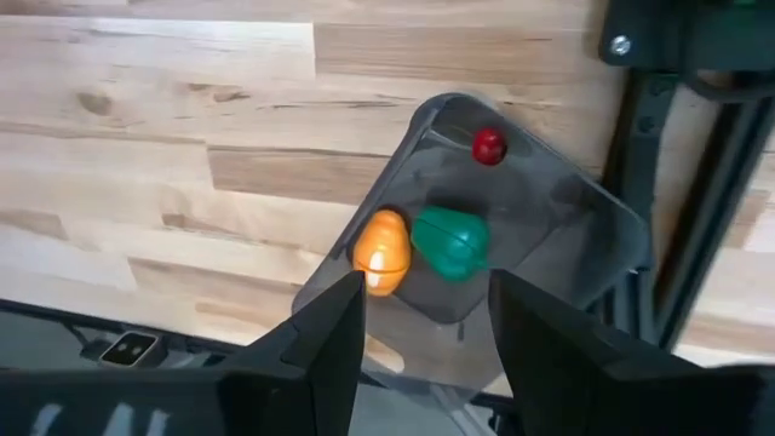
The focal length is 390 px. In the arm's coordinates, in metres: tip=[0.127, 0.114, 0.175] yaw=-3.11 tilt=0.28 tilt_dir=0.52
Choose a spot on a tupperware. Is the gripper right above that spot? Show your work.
Tupperware: at (551, 206)
Spot straight below the gripper: (479, 120)
Offset right in the image ~ 0.057 m
Offset up in the image ~ -0.058 m
Image right, in the arm's axes = (cos(yaw), sin(yaw)) = (cos(-3.11), sin(-3.11)) = (-1.000, -0.032)
Image up, in the arm's axes = (-sin(yaw), cos(yaw)) = (0.032, -1.000)
Move = offset right * image right + offset up * image up = 0.057 * (-1.000, -0.032) + (-0.058) * (0.032, -1.000) = (-0.059, 0.056) m
New position = tip + move = (0.127, 0.114) + (-0.059, 0.056) = (0.068, 0.170) m
Length of the move = sqrt((-0.059)**2 + 0.056**2) = 0.081 m
Lined up (within 0.02 m)? 0.081 >= 0.02, so no
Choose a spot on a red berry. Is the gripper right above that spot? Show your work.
Red berry: at (487, 145)
Spot straight below the gripper: (479, 120)
Offset right in the image ~ 0.008 m
Offset up in the image ~ -0.010 m
Image right, in the arm's axes = (cos(yaw), sin(yaw)) = (cos(-3.11), sin(-3.11)) = (-1.000, -0.032)
Image up, in the arm's axes = (-sin(yaw), cos(yaw)) = (0.032, -1.000)
Move = offset right * image right + offset up * image up = 0.008 * (-1.000, -0.032) + (-0.010) * (0.032, -1.000) = (-0.008, 0.010) m
New position = tip + move = (0.127, 0.114) + (-0.008, 0.010) = (0.119, 0.124) m
Length of the move = sqrt((-0.008)**2 + 0.010**2) = 0.013 m
Lined up (within 0.02 m)? 0.013 < 0.02, so yes
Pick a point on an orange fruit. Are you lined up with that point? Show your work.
Orange fruit: at (382, 253)
Spot straight below the gripper: (479, 120)
Offset right in the image ~ -0.060 m
Offset up in the image ~ -0.093 m
Image right, in the arm's axes = (cos(yaw), sin(yaw)) = (cos(-3.11), sin(-3.11)) = (-1.000, -0.032)
Image up, in the arm's axes = (-sin(yaw), cos(yaw)) = (0.032, -1.000)
Move = offset right * image right + offset up * image up = -0.060 * (-1.000, -0.032) + (-0.093) * (0.032, -1.000) = (0.057, 0.095) m
New position = tip + move = (0.127, 0.114) + (0.057, 0.095) = (0.184, 0.209) m
Length of the move = sqrt(0.057**2 + 0.095**2) = 0.111 m
Lined up (within 0.02 m)? 0.111 >= 0.02, so no
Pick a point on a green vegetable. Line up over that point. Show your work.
Green vegetable: at (451, 244)
Spot straight below the gripper: (479, 120)
Offset right in the image ~ -0.009 m
Offset up in the image ~ -0.072 m
Image right, in the arm's axes = (cos(yaw), sin(yaw)) = (cos(-3.11), sin(-3.11)) = (-1.000, -0.032)
Image up, in the arm's axes = (-sin(yaw), cos(yaw)) = (0.032, -1.000)
Move = offset right * image right + offset up * image up = -0.009 * (-1.000, -0.032) + (-0.072) * (0.032, -1.000) = (0.007, 0.072) m
New position = tip + move = (0.127, 0.114) + (0.007, 0.072) = (0.134, 0.186) m
Length of the move = sqrt(0.007**2 + 0.072**2) = 0.072 m
Lined up before the move (within 0.02 m)? 0.072 >= 0.02, so no
